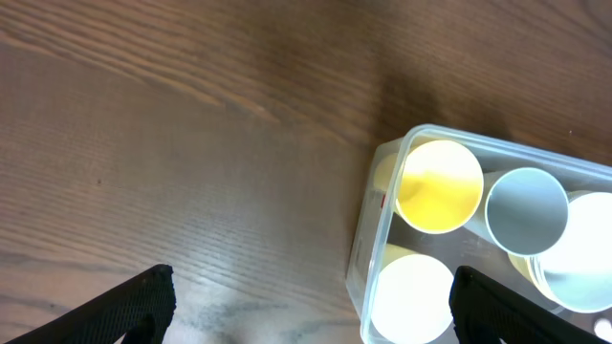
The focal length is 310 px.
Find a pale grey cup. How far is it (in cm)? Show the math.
Pixel: (519, 220)
Edge pixels: (506, 250), (537, 169)
Apparent span = √((537 − 506)² + (250 − 169)²) = 87 px
Physical span ≈ 7.7 cm
Depth = focal length × physical span / apparent span = 310 × 7.7 / 87 = 27.4 cm
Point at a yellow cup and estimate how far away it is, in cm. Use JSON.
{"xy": [441, 186], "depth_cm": 30.0}
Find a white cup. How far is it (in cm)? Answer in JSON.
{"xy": [411, 309], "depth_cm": 25.2}
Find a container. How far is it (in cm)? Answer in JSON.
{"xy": [460, 248], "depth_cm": 35.3}
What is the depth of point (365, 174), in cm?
33.5
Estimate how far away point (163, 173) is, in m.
0.307
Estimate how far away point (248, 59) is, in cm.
31.3
